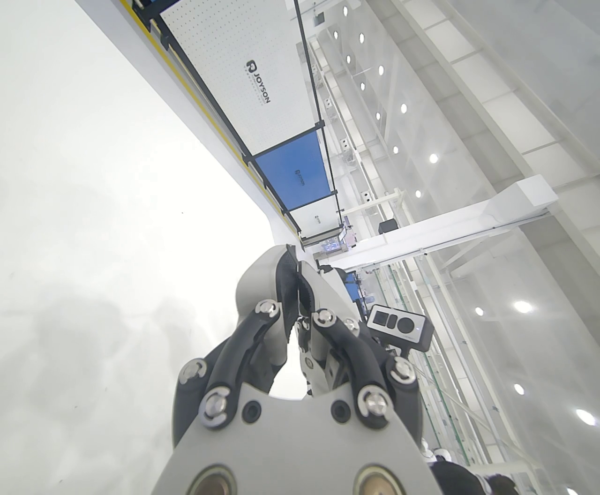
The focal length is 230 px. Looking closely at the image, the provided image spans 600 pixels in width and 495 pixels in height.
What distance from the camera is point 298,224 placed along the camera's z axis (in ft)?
12.953

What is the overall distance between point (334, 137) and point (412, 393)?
5633mm

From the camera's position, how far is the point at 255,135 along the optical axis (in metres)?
2.253

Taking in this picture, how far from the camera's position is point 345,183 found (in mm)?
4789

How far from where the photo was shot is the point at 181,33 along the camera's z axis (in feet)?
4.833

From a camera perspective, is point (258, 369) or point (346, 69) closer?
point (258, 369)

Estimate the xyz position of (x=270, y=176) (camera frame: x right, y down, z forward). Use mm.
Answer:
(-317, -1109, 2824)

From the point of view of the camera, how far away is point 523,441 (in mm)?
3093

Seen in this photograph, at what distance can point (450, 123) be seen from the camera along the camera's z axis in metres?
3.215

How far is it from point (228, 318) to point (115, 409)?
0.661 ft

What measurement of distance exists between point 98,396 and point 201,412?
17.3cm

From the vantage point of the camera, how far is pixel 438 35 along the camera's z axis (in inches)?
119.76

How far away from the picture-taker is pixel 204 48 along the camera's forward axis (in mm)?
1566

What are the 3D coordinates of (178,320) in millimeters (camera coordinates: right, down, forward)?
(-143, 74, 264)

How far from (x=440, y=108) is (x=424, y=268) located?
9.475 feet

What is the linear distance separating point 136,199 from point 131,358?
0.592ft

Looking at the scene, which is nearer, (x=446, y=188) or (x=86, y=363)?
(x=86, y=363)

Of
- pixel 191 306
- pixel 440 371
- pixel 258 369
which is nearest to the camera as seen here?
pixel 258 369

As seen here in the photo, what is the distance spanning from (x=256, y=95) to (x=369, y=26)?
440.0 cm

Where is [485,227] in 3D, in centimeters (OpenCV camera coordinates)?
(240.2, -42.5, 263.5)

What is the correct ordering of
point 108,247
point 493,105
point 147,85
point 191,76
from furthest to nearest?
point 493,105
point 191,76
point 147,85
point 108,247

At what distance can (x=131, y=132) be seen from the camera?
0.275 meters

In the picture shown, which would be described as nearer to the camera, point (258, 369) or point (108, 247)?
point (258, 369)
